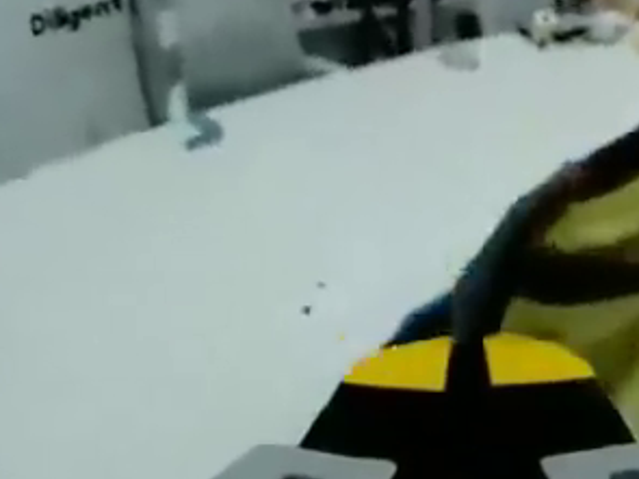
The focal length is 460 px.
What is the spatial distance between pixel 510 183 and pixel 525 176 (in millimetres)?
19

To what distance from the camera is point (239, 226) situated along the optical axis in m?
0.445

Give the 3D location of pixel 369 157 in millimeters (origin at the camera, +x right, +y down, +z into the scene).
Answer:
(54, -90, 500)

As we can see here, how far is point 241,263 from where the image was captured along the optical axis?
406 mm

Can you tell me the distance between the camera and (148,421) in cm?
29.7

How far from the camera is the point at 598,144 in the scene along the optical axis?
17.15 inches

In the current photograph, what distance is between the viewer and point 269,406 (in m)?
0.295

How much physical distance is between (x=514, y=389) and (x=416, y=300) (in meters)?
0.259

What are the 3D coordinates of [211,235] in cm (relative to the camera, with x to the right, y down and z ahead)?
(-10.6, -0.1, 44.3)

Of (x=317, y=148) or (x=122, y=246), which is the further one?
(x=317, y=148)

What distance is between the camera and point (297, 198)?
0.465 m

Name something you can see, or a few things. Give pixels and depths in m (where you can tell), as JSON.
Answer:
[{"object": "chair", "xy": [222, 35]}, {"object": "white table", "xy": [146, 306], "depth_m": 0.383}]

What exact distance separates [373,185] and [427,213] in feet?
0.240

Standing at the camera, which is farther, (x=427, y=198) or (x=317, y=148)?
(x=317, y=148)

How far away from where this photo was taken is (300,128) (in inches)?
22.85

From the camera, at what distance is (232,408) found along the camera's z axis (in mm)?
298

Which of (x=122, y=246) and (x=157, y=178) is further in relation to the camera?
(x=157, y=178)

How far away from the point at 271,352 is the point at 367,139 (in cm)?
29.6
